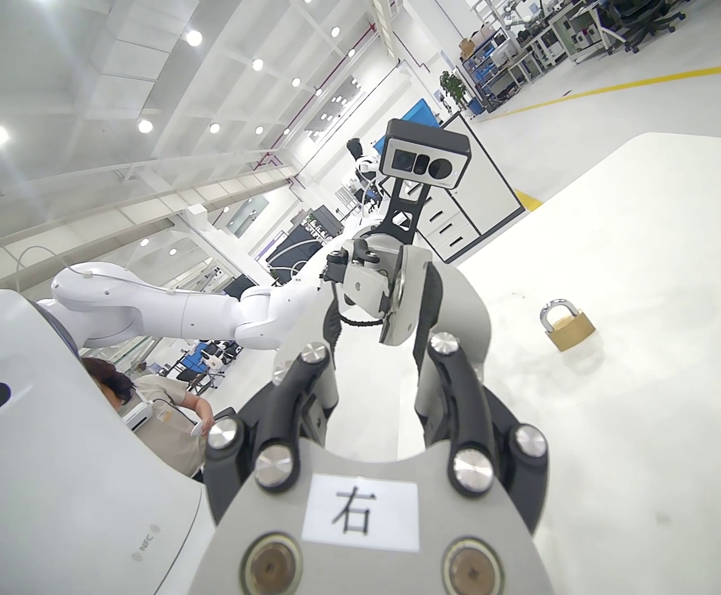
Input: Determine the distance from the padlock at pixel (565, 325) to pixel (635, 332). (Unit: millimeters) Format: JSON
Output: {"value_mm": 60}
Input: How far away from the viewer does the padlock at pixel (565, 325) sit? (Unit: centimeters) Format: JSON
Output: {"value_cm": 28.4}
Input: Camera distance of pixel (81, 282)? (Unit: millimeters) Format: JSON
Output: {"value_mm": 389}
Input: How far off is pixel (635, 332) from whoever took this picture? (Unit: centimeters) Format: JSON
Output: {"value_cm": 25.0}
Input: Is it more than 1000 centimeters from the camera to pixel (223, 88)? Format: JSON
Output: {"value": false}
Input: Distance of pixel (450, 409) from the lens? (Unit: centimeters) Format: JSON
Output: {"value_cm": 7.2}
